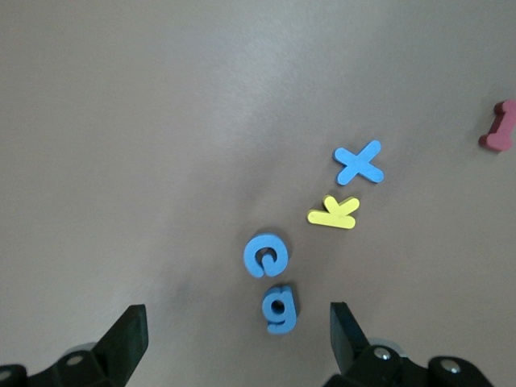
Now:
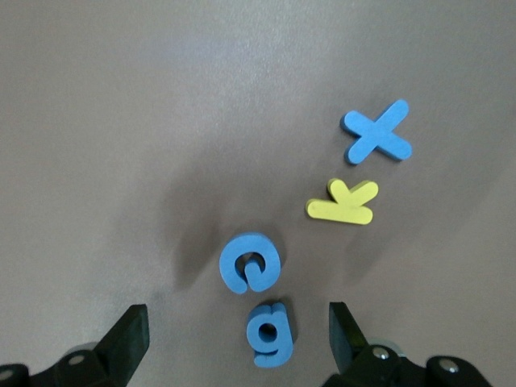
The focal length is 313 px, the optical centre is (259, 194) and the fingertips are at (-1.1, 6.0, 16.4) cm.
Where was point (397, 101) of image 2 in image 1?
[372, 141]
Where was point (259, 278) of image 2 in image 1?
[272, 266]
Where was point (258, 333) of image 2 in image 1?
[271, 308]
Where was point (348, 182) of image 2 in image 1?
[338, 198]
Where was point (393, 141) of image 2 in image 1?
[370, 169]
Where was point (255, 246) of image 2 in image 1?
[269, 243]
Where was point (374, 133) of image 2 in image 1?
[356, 163]
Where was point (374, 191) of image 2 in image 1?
[356, 205]
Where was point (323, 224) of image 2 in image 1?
[319, 228]
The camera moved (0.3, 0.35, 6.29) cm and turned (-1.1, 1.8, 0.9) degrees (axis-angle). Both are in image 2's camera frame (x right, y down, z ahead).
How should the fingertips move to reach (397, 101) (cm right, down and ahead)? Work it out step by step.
Same point in image 1: (372, 141)
Lens distortion: small
Without the rotation = (372, 141) rotated by (1.1, -1.8, -0.9) degrees = (360, 134)
Disparity in x = 360 - 397 = -37 px
Pixels from centre = 360 - 259 = 101 px
Depth = (focal length * move right - pixels from centre * move ahead) / disparity = (313 * 0.3 - 101 * 6.29) / (-37) = (93.9 - 635.29) / (-37) = -541.39 / (-37) = 14.6 cm
Right of the camera = (x - centre x) * depth / focal length = (397 - 259) * 14.6 / 313 = 6.4 cm
Down from the camera = (y - centre y) * depth / focal length = (101 - 194) * 14.6 / 313 = -4.3 cm
Offset = (right, down, depth) - fingertips = (6.4, -4.3, 14.6) - (-1.1, 6.0, 16.4) = (7.5, -10.3, -1.8) cm
Between the fingers? no
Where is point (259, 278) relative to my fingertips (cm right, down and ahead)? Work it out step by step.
Same point in image 1: (272, 266)
Lens distortion: small
Without the rotation = (272, 266) rotated by (1.1, -1.8, -0.9) degrees = (263, 260)
Disparity in y = 260 - 278 = -18 px
Pixels from centre = 260 - 194 = 66 px
Depth = (focal length * move down - pixels from centre * move ahead) / disparity = (313 * 0.35 - 66 * 6.29) / (-18) = (109.55 - 415.14) / (-18) = -305.59 / (-18) = 17.0 cm
Right of the camera = (x - centre x) * depth / focal length = (259 - 259) * 17.0 / 313 = 0.0 cm
Down from the camera = (y - centre y) * depth / focal length = (278 - 194) * 17.0 / 313 = 4.6 cm
Offset = (right, down, depth) - fingertips = (0.0, 4.6, 17.0) - (-1.1, 6.0, 16.4) = (1.1, -1.4, 0.6) cm
Between the fingers? maybe
